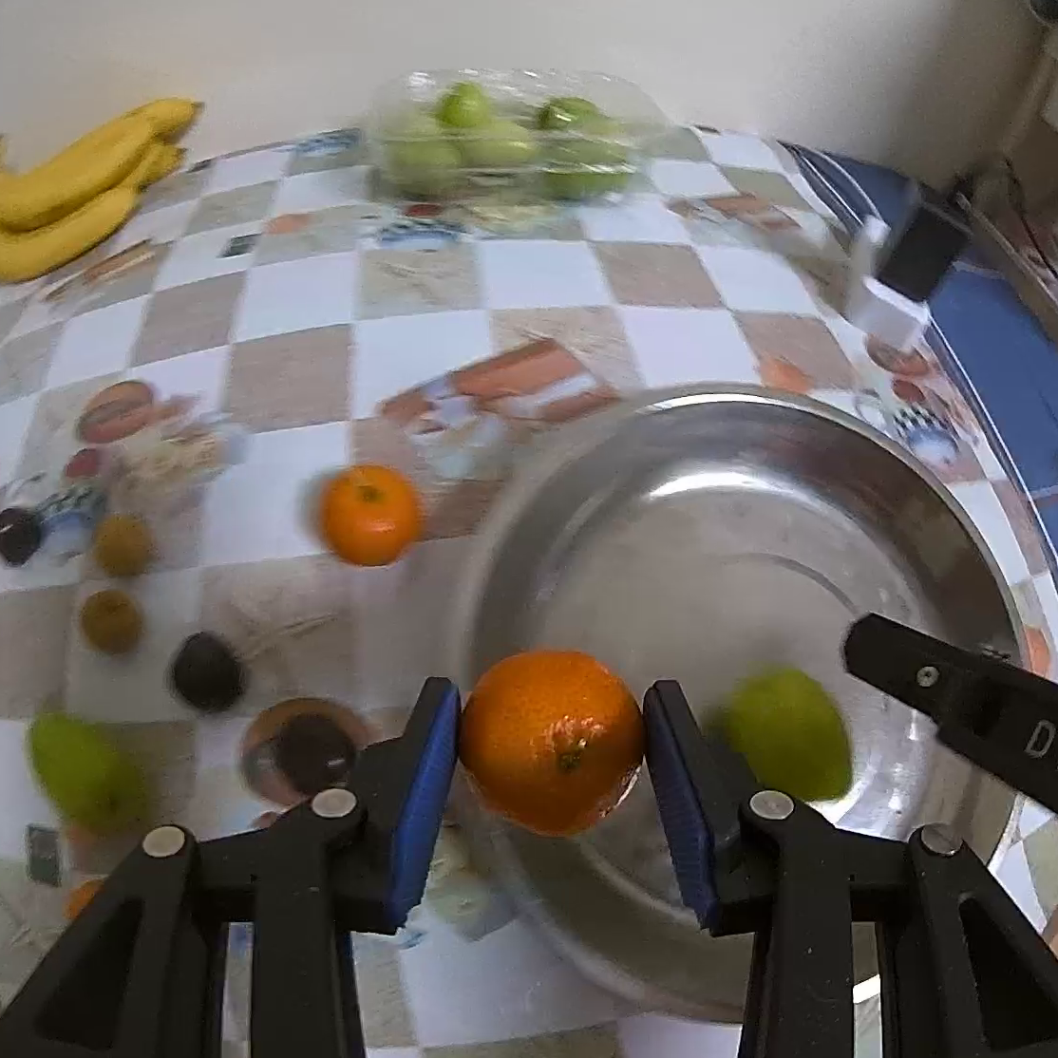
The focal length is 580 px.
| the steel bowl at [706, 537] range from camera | 22.8 centimetres |
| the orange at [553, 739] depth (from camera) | 10.4 centimetres |
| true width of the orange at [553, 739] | 3.7 centimetres |
